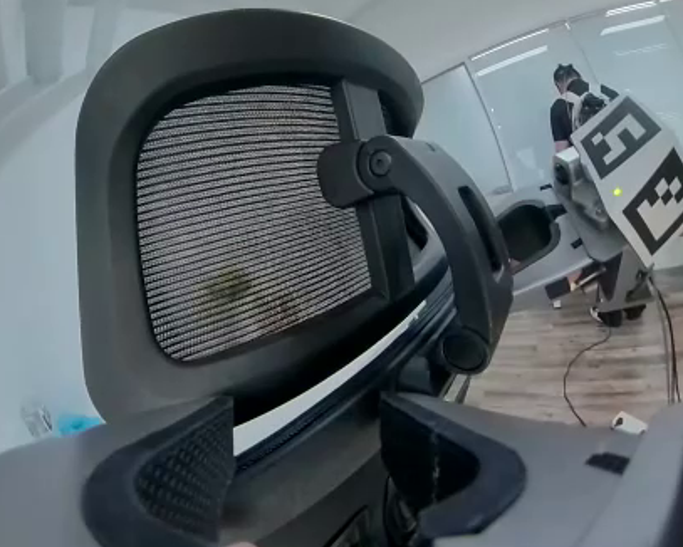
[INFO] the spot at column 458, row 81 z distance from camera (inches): 76
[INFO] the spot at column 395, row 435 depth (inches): 3
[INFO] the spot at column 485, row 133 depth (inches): 79
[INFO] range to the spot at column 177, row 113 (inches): 3
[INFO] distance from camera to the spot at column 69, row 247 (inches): 20
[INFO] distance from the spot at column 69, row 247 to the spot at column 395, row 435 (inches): 38
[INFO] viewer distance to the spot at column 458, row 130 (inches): 84
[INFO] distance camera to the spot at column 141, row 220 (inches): 3
